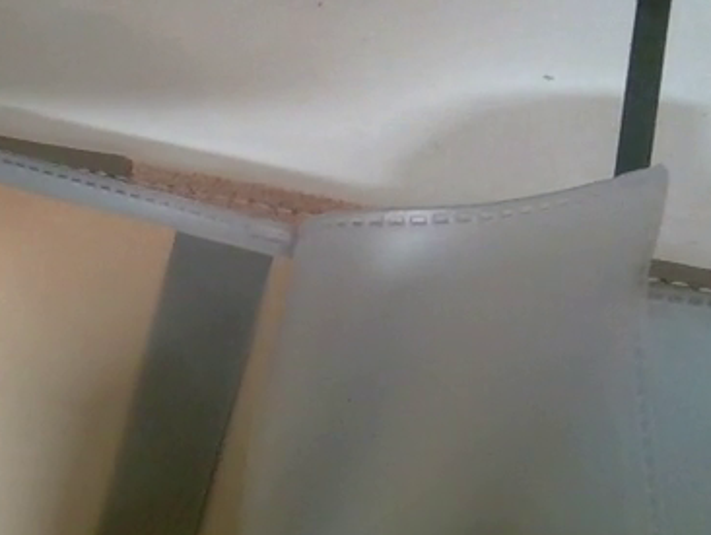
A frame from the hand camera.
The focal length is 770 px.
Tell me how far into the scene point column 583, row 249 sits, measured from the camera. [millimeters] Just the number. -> 93
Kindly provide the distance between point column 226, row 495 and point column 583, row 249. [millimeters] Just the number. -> 51
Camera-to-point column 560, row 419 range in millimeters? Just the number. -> 89
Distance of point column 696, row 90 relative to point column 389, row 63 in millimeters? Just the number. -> 37
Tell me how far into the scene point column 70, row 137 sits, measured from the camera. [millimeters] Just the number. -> 108
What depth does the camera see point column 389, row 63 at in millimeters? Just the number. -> 104
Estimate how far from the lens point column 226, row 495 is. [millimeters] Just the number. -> 89
